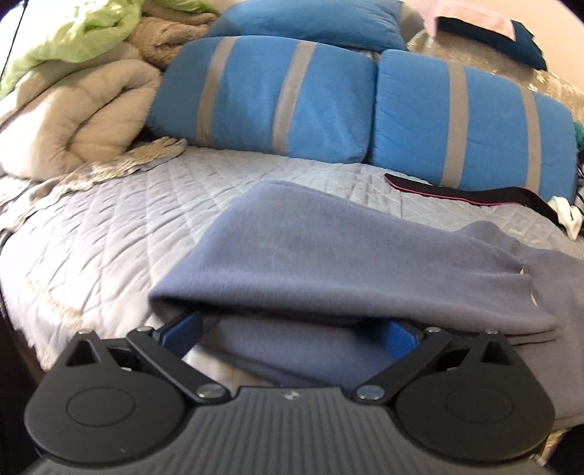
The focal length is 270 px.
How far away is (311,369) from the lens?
11.8 centimetres

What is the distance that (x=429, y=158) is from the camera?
0.511m

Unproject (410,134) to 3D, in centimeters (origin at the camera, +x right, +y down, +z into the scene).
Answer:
(26.2, -25.0, 51.5)

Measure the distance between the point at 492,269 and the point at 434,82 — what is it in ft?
1.762

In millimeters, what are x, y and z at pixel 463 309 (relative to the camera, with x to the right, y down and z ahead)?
(90, 31, 118)

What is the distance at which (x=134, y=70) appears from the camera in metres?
0.497

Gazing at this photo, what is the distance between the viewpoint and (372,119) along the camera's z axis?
1.824 feet

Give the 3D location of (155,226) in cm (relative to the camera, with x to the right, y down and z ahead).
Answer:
(-14.4, -2.4, 26.6)

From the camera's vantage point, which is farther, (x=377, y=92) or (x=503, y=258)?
(x=377, y=92)

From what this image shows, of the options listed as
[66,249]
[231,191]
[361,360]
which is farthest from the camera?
[231,191]

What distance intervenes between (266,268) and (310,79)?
57.9cm

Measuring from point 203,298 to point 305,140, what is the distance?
1.756 feet

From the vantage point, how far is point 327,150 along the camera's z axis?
1.871ft

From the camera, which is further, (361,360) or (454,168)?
(454,168)

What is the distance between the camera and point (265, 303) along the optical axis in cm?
12.2

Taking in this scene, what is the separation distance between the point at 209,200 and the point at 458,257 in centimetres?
29.8

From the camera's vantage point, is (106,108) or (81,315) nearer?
(81,315)

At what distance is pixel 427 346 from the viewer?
7.6 centimetres

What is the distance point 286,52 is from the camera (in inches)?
21.43

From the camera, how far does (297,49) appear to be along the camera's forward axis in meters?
0.542

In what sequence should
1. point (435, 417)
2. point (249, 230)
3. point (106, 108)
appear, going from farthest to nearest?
1. point (106, 108)
2. point (249, 230)
3. point (435, 417)

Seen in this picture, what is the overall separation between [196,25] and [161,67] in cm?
28.3

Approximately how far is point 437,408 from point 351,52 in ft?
2.436
